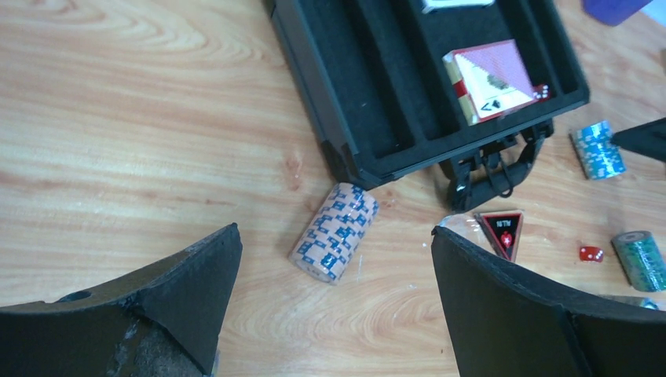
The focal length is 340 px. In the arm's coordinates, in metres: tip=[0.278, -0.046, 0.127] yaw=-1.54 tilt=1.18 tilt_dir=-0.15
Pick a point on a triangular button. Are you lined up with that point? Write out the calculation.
Triangular button: pixel (500, 223)
Spot straight below the gripper: (273, 250)
Gap right in the picture ≈ 0.233 m
Gap up in the picture ≈ 0.037 m
Picture right, in the arm's axes = (cos(yaw), sin(yaw)) = (cos(-1.54), sin(-1.54)) = (0.031, -1.000)
Picture up, in the arm's axes = (-sin(yaw), cos(yaw)) = (1.000, 0.031)
Move = gap right * picture right + gap up * picture up = 0.233 * (0.031, -1.000) + 0.037 * (1.000, 0.031) = (0.044, -0.232) m
New position = tip + move = (0.278, -0.046) + (0.044, -0.232) = (0.322, -0.278) m
Length of the move = sqrt(0.044^2 + (-0.232)^2) = 0.236 m
Lined up (within 0.02 m)? 0.236 >= 0.02, so no
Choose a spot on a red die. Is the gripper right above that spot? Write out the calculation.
Red die: pixel (590, 254)
Spot straight below the gripper: (273, 250)
Gap right in the picture ≈ 0.376 m
Gap up in the picture ≈ 0.009 m
Picture right, in the arm's axes = (cos(yaw), sin(yaw)) = (cos(-1.54), sin(-1.54)) = (0.031, -1.000)
Picture up, in the arm's axes = (-sin(yaw), cos(yaw)) = (1.000, 0.031)
Move = gap right * picture right + gap up * picture up = 0.376 * (0.031, -1.000) + 0.009 * (1.000, 0.031) = (0.021, -0.376) m
New position = tip + move = (0.278, -0.046) + (0.021, -0.376) = (0.299, -0.422) m
Length of the move = sqrt(0.021^2 + (-0.376)^2) = 0.377 m
Lined up (within 0.02 m)? 0.377 >= 0.02, so no
